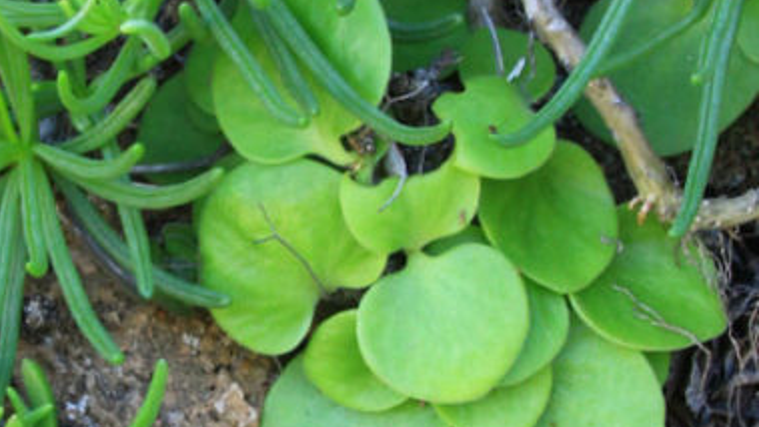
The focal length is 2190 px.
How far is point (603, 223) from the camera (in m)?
0.381
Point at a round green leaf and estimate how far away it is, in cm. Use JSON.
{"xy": [335, 45], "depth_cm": 37.6}
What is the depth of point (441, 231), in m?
0.377
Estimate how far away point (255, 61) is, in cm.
36.9
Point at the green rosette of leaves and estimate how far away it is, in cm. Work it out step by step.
Position in the image: (449, 305)
Opposite edges: (205, 273), (717, 333)
Apparent size = √((717 - 205)² + (333 - 273)²) = 516 px
Actual size ≈ 8.9 cm
Distance from the camera = focal length · actual size / apparent size = 2190 · 8.9 / 516 = 37.8 cm
